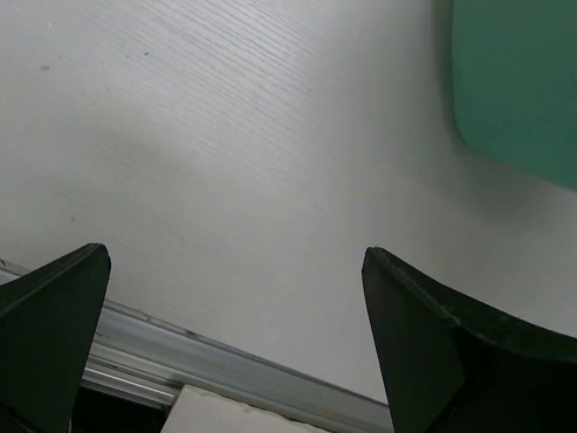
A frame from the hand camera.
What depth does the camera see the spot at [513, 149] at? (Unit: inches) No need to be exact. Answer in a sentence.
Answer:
The spot at [513, 149] is at a depth of 13 in.
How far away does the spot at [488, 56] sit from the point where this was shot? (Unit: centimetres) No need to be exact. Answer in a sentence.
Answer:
The estimated depth of the spot at [488, 56] from the camera is 33 cm.
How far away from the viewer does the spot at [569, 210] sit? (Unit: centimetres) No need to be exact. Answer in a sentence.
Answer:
The range from the camera to the spot at [569, 210] is 46 cm.
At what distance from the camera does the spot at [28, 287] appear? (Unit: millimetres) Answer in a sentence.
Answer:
Measured from the camera, the spot at [28, 287] is 99 mm away.
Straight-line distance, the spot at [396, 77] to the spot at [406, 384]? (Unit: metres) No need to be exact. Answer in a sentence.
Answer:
Measured in 3D, the distance from the spot at [396, 77] to the spot at [406, 384] is 0.31 m.
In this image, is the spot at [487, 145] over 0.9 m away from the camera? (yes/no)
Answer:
No
